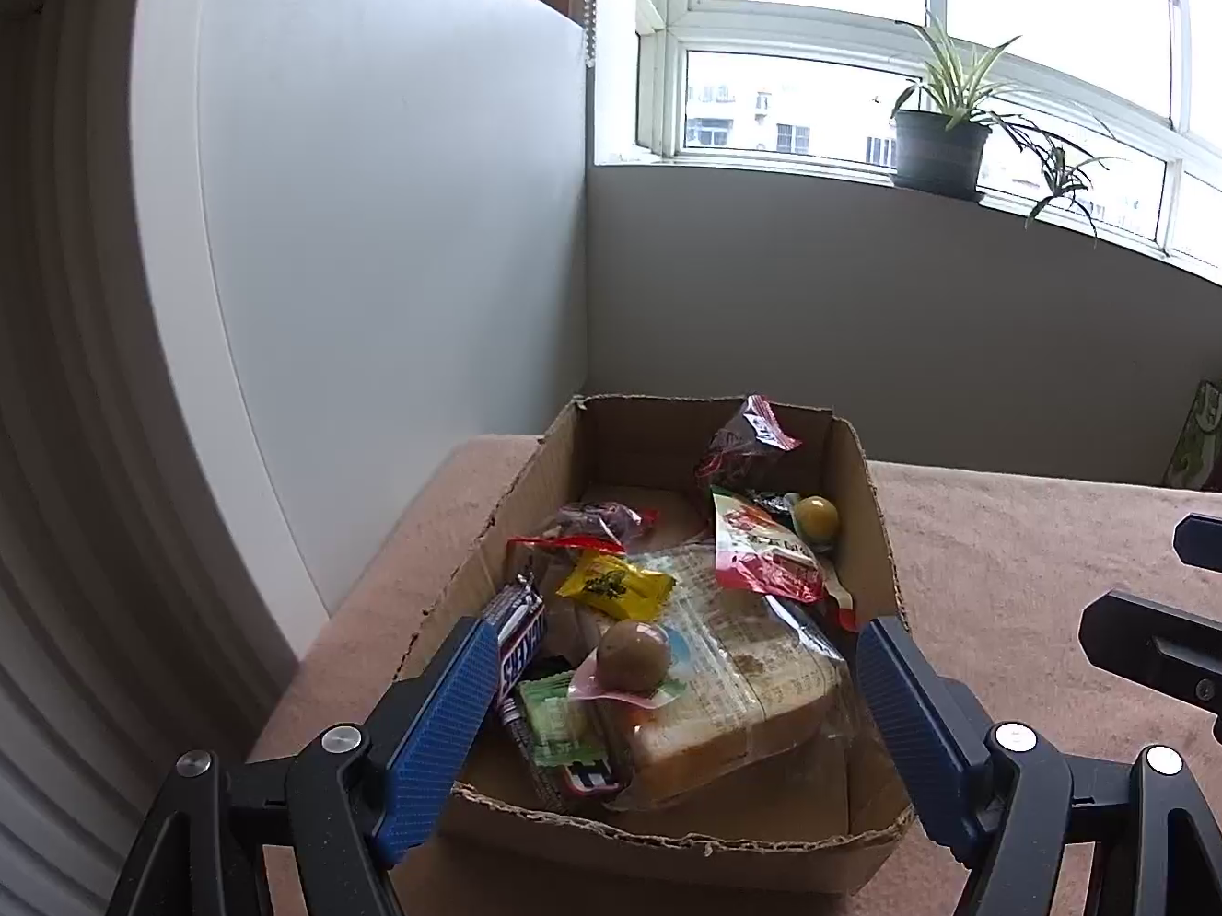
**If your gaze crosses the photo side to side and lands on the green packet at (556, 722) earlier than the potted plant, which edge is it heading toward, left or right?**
Right.

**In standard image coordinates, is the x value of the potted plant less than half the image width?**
No.

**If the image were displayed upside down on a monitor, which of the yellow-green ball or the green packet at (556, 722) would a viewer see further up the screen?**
The green packet.

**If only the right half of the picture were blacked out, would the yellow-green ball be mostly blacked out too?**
Yes.

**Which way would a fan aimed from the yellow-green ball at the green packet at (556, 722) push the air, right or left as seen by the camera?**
Left.

